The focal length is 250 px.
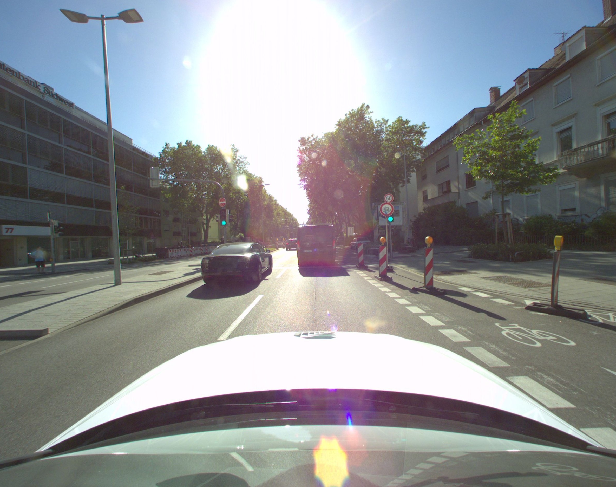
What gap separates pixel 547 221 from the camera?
639 inches

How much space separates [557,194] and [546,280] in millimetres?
14480

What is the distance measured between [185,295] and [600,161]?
70.6 ft

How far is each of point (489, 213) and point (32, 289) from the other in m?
26.8

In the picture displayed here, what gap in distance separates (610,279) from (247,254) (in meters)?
10.6

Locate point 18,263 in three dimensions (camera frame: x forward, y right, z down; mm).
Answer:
(24047, -27078, 1795)

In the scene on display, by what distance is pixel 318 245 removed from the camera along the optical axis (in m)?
12.8

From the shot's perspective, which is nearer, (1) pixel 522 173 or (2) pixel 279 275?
(2) pixel 279 275

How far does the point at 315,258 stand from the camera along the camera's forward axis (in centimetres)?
1277

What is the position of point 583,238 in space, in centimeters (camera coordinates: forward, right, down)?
(1453, 1617, -29)

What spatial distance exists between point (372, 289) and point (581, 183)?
17932mm

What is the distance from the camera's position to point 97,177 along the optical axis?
3275cm

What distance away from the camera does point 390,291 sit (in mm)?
6804

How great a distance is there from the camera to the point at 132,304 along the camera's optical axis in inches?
248

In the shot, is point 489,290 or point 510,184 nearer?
point 489,290

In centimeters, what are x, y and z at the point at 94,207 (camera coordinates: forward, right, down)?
(3225, -2703, -451)

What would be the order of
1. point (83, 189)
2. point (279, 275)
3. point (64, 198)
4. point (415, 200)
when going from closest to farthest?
point (279, 275) < point (64, 198) < point (83, 189) < point (415, 200)

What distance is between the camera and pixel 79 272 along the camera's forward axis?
1632 centimetres

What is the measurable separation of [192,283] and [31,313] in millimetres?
4210

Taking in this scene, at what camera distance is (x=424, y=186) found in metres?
36.3

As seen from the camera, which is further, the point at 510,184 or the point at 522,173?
the point at 510,184

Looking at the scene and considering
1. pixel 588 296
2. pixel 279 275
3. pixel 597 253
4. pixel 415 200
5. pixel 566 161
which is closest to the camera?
pixel 588 296

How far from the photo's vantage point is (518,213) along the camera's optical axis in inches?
790
